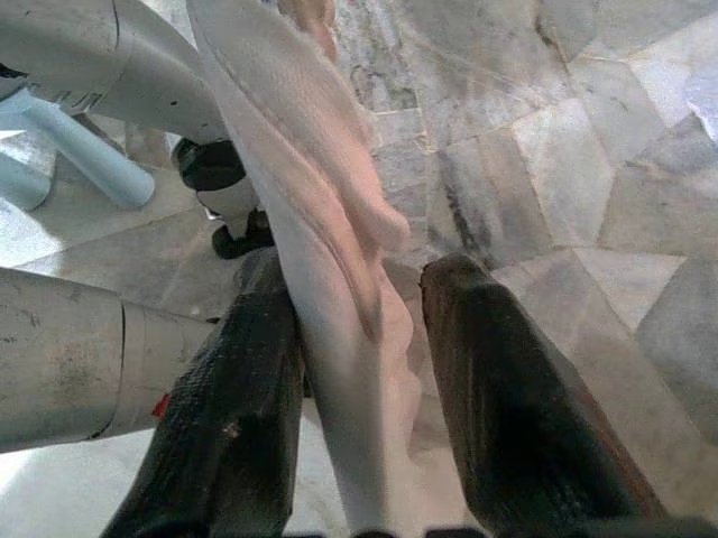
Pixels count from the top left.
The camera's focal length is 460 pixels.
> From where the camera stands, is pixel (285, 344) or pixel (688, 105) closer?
pixel (285, 344)
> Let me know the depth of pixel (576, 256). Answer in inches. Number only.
31.6
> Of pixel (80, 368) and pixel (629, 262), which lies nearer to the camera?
pixel (80, 368)
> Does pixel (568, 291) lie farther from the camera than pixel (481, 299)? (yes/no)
Yes.
